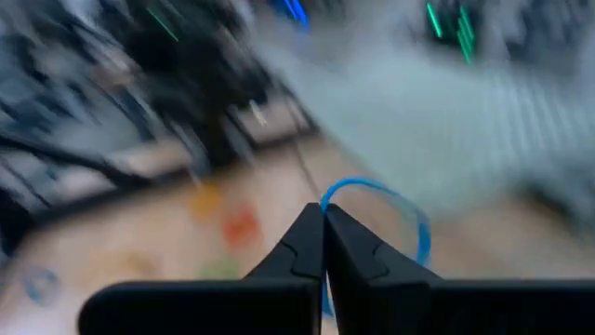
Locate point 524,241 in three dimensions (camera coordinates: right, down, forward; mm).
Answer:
(268, 88, 350)

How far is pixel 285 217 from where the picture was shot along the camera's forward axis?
45.8 cm

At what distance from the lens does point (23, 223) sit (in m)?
0.515

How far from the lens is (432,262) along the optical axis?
1.147 ft

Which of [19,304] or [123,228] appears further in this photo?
[123,228]

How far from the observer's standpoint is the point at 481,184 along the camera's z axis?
23.2cm

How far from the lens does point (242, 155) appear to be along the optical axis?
59.4 cm

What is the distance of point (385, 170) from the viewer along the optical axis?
0.856 feet

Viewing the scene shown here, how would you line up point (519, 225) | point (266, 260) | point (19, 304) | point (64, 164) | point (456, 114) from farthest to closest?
point (64, 164)
point (19, 304)
point (519, 225)
point (456, 114)
point (266, 260)

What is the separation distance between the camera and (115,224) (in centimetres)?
51.2

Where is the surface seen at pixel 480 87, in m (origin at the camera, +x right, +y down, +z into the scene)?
(0.223, -0.095, 0.364)

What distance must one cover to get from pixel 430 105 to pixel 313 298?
35.8cm

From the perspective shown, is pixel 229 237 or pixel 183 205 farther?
pixel 183 205

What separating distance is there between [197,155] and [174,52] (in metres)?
0.232

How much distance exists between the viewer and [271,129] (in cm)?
66.6

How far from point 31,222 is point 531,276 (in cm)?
74.4

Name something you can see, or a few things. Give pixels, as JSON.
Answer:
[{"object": "thin blue rubber band", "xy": [386, 219]}]

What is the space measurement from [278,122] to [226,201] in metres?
0.253
